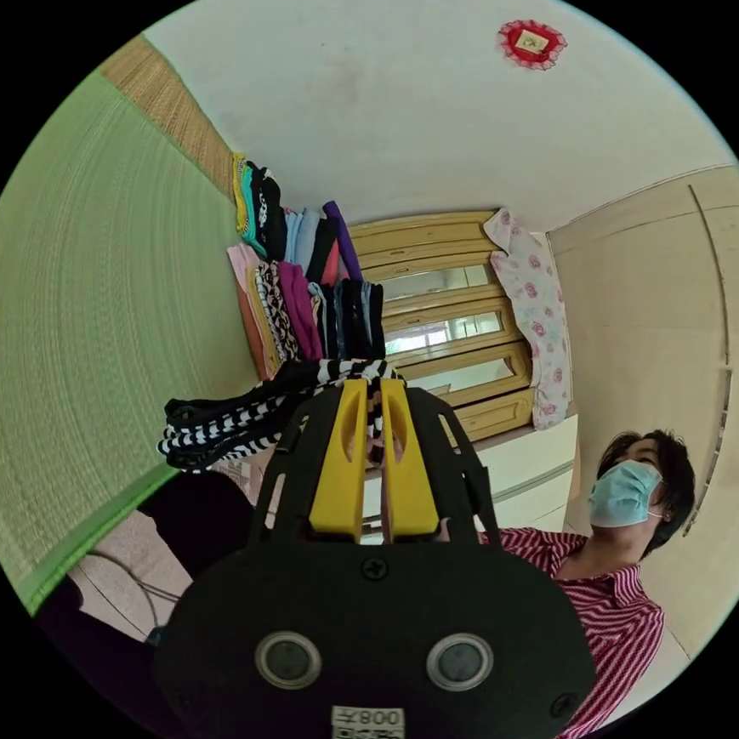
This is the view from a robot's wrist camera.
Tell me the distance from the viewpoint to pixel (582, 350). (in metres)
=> 2.25 m
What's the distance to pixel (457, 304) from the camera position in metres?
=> 1.82 m
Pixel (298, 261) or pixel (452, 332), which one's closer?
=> pixel (298, 261)
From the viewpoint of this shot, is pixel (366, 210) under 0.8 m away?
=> no
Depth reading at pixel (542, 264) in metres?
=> 1.74 m
